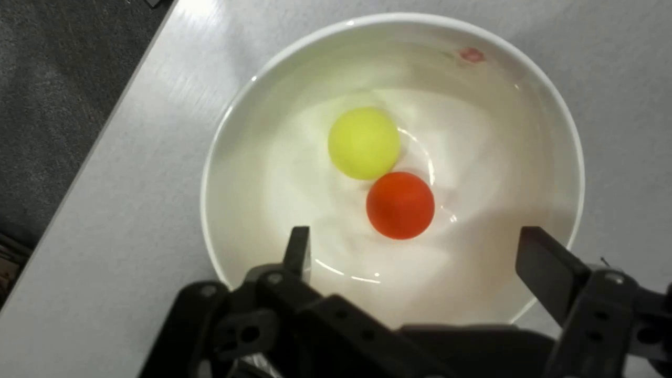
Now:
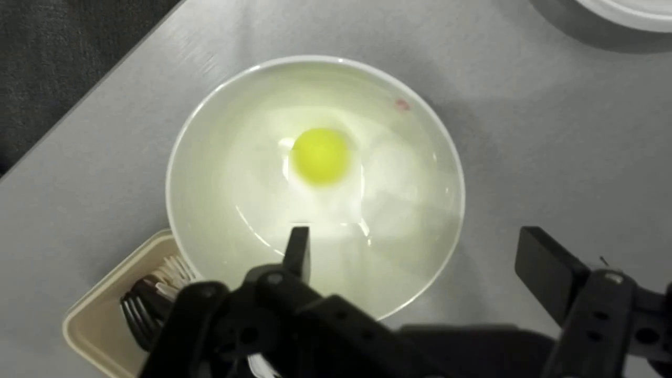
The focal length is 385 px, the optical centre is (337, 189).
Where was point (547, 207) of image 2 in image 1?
[658, 143]
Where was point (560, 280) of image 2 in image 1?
on the gripper
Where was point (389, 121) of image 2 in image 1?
[448, 86]
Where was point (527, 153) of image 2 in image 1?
[620, 84]
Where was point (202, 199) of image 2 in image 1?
[248, 237]
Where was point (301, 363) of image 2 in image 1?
on the gripper
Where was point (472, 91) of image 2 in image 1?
[536, 25]
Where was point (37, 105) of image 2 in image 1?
[58, 180]
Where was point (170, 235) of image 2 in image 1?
hidden
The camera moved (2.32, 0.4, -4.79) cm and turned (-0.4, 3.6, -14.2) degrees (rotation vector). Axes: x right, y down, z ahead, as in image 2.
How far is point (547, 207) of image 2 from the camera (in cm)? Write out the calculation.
Match in image 1: (658, 143)
Lens distortion: small
Without the rotation = (658, 143) rotated by (0.4, -3.6, 14.2) degrees = (621, 216)
Shift in x = 621 − 547 = 74 px
Pixels from centre = 621 − 337 = 284 px
Depth = (focal length × move right − pixels from centre × move ahead) ÷ shift = (385 × 2.32 − 284 × (-4.79)) ÷ 74 = (893.2 − (-1360.36)) ÷ 74 = 2253.56 ÷ 74 = 30.5 cm
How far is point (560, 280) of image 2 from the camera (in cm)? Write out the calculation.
Match in image 1: it moves with the camera, so can't triangulate
Depth ≈ 12.9 cm
